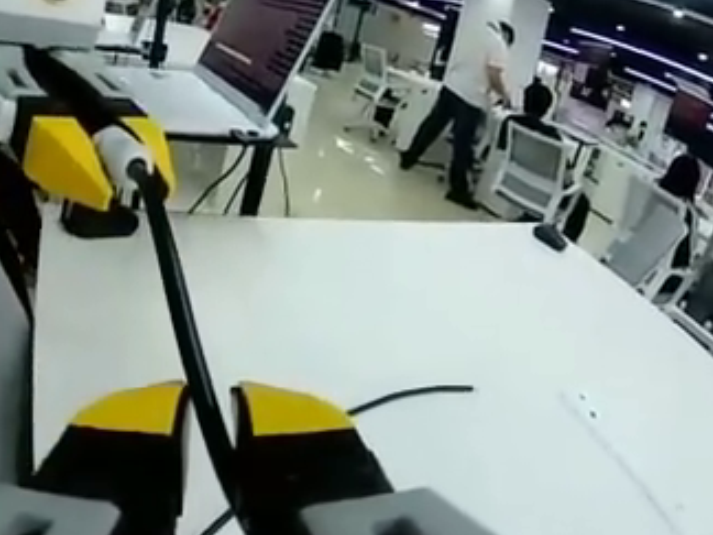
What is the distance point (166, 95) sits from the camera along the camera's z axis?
2.013 feet

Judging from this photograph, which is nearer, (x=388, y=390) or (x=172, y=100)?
(x=388, y=390)

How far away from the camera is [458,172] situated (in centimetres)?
366.6

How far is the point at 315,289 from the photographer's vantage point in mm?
593

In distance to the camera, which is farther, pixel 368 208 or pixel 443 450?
pixel 368 208

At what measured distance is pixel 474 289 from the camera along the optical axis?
0.739 m

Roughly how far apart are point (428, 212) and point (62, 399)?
10.322ft

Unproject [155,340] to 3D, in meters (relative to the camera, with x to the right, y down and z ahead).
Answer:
(-0.187, 0.075, 0.411)

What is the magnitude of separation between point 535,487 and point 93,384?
16.88 inches

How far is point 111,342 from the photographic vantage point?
384mm

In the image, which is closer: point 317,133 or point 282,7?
point 282,7

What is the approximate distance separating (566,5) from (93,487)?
678.0cm

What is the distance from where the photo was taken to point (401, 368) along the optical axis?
512 millimetres

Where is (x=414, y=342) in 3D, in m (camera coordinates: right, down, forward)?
(0.074, 0.092, 0.565)

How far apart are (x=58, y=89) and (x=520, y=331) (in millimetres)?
659

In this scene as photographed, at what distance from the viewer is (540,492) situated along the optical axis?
1.338ft

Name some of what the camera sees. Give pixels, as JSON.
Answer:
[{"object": "cable", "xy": [177, 285]}]

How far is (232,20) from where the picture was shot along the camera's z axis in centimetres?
72.3
